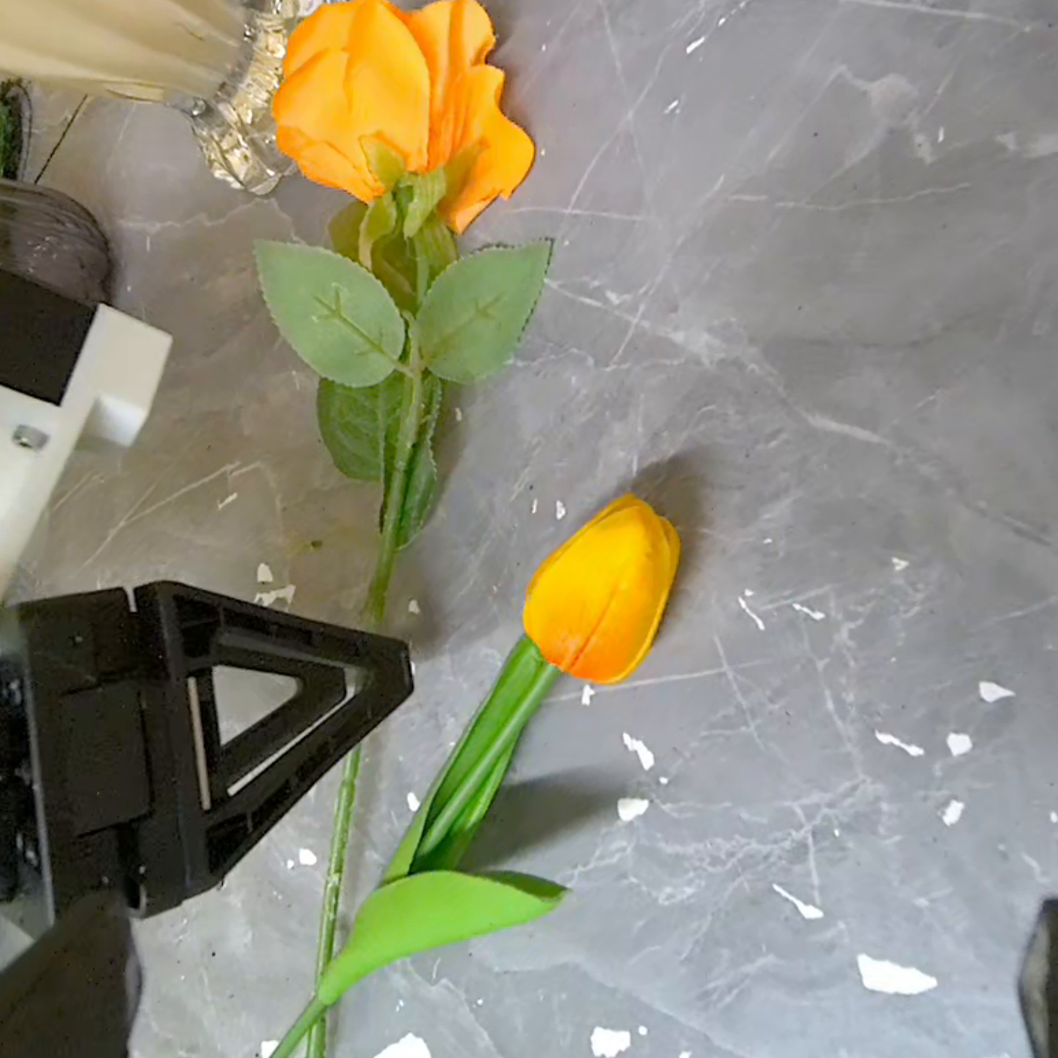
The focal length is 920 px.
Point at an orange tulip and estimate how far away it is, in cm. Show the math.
Pixel: (601, 582)
Endpoints: (552, 662), (664, 519)
Apparent size = √((664 − 552)² + (662 − 519)²) = 182 px
Actual size ≈ 4.4 cm
Distance from the camera = focal length × actual size / apparent size = 920 × 4.4 / 182 = 22.2 cm
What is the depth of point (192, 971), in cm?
33.2
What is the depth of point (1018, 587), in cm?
19.8
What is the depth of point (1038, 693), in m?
0.193
